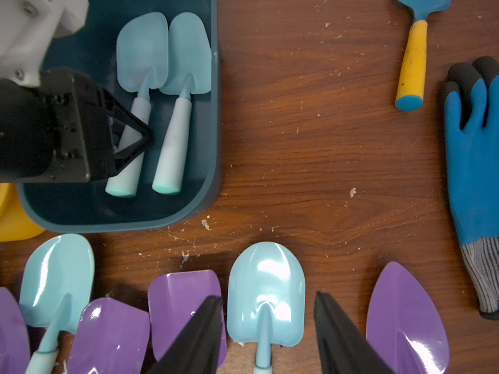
<question>For someone behind the camera facing the same way, is the blue glove located at (497,139) on their left-hand side?
A. yes B. no</question>
<answer>B</answer>
<question>If a sideways scanning beam hits the blue glove located at (497,139) after the separate purple shovel located at (406,335), is it travelling toward the right or left?
A. right B. left</question>
<answer>A</answer>
